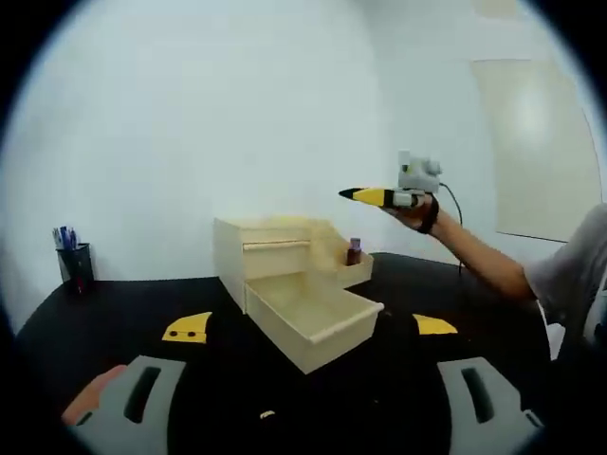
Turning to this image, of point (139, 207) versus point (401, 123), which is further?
point (401, 123)

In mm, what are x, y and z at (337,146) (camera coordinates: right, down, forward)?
(105, -287, 667)

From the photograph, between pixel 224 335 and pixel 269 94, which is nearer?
pixel 224 335

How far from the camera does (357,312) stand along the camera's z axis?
0.269 m

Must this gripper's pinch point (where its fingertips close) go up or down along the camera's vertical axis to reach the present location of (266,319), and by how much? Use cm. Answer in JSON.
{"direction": "down", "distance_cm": 7.1}

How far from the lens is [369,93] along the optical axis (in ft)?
2.498

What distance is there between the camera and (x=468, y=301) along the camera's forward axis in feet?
1.050

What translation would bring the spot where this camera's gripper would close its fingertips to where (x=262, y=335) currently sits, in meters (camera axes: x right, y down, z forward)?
(-0.062, 0.102, 0.126)

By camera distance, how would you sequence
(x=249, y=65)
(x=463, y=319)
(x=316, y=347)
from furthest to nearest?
(x=249, y=65) → (x=463, y=319) → (x=316, y=347)

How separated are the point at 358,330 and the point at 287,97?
24.62 inches

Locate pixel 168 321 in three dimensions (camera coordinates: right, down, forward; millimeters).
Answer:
(-215, 146, 230)

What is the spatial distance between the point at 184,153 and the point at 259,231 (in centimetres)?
29.2

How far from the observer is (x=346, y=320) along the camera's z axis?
0.206 meters

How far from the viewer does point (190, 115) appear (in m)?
0.373

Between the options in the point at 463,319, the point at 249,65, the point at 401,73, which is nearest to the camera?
the point at 463,319

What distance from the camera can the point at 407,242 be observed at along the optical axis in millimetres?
804

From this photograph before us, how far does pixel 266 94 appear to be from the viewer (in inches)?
19.05

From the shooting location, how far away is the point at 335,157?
667 millimetres

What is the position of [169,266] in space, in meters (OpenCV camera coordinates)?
(-0.329, 0.093, 0.389)

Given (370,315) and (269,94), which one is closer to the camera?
(370,315)

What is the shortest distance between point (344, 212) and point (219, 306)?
53.9cm

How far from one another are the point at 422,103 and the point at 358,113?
322mm

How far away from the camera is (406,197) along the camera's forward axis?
29.1cm

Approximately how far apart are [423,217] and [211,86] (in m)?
0.587

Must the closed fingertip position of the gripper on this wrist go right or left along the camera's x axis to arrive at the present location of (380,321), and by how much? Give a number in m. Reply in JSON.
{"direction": "right", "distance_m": 0.124}

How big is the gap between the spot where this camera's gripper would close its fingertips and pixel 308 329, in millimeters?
174

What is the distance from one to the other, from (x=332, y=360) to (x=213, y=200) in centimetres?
42.0
